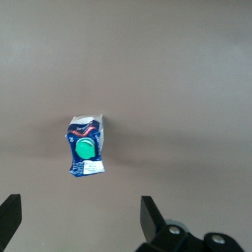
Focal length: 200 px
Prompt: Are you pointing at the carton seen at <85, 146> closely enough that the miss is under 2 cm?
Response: Yes.

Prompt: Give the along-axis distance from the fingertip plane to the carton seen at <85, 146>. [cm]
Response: That'd be 17.3 cm.

